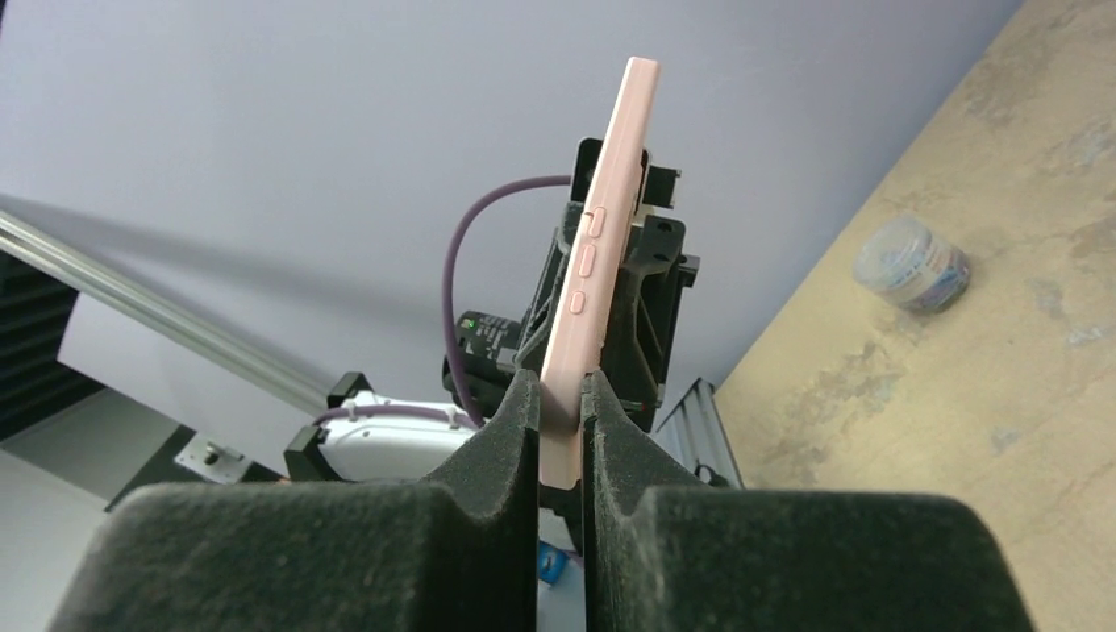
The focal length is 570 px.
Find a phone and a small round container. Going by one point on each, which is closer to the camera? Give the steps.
Phone: at (571, 358), depth ≈ 14.1 cm
Small round container: at (912, 266), depth ≈ 39.8 cm
Compare the depths: 14.1 < 39.8
Closer to the camera: phone
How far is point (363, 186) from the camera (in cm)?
67.3
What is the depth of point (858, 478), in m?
0.401
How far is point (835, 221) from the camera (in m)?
0.636
